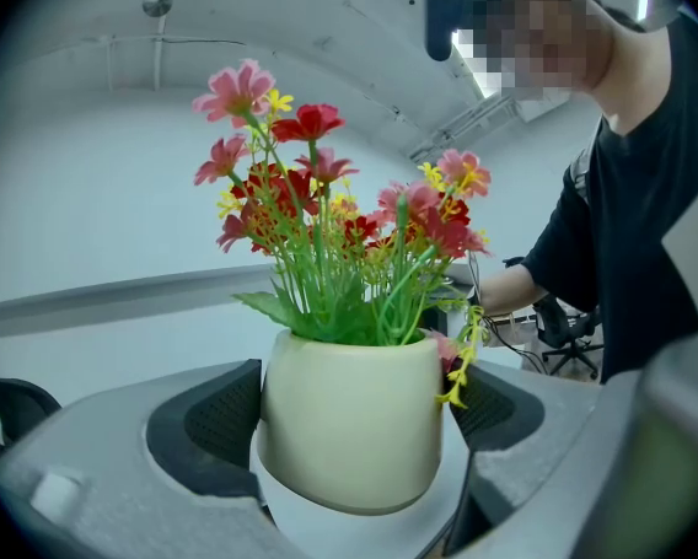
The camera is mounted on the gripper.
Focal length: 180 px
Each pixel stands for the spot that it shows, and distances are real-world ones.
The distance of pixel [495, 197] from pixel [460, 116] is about 140.2 cm.
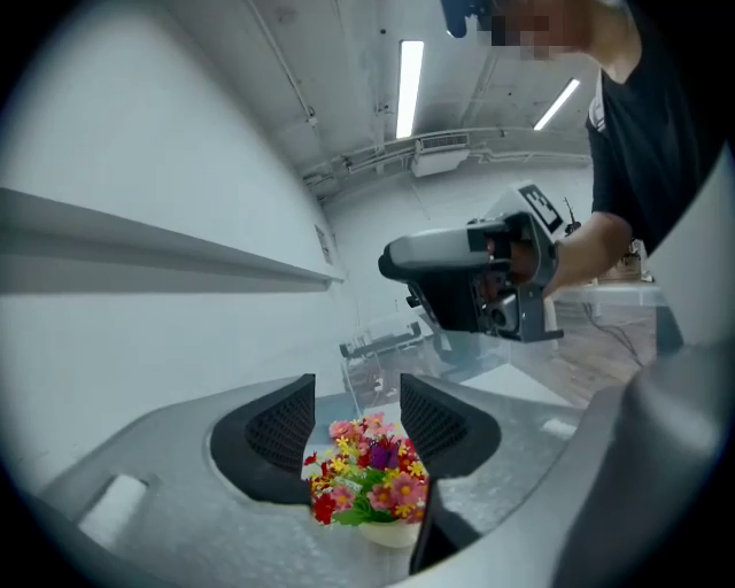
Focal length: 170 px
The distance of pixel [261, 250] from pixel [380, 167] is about 281.9 cm.
